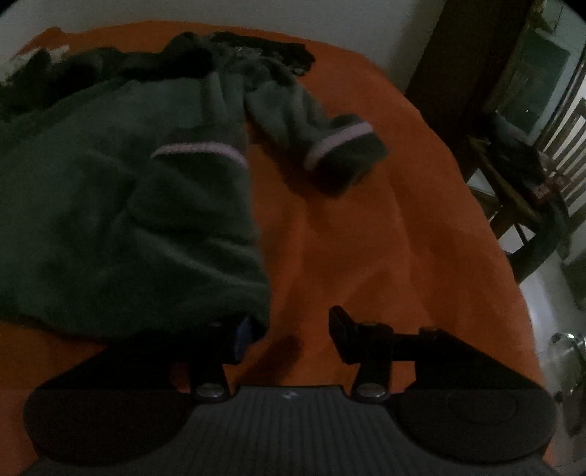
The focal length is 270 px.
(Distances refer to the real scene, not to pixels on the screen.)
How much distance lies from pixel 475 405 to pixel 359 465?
3.2 centimetres

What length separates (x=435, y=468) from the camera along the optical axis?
31 millimetres

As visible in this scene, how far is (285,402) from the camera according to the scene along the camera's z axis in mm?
57

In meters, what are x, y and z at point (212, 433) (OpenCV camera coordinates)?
(-0.017, 0.037, 0.045)

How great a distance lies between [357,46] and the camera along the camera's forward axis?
3.117 feet

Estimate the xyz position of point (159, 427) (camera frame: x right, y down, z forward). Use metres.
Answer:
(-0.029, 0.037, 0.044)

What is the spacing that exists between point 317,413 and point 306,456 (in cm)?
1.2

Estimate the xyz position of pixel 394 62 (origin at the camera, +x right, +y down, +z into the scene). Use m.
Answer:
(0.471, -0.926, 1.020)

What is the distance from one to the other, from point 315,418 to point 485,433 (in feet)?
0.126

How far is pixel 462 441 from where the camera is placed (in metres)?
0.038

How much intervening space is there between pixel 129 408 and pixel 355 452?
0.166ft

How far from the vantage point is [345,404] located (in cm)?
5.5

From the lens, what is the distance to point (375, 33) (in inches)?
35.43

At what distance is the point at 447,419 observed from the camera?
0.149 ft

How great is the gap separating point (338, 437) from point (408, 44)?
146.7 centimetres

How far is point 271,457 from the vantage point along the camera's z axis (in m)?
0.041

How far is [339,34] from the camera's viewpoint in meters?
0.899

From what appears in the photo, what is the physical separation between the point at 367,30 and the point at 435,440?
136.6 centimetres
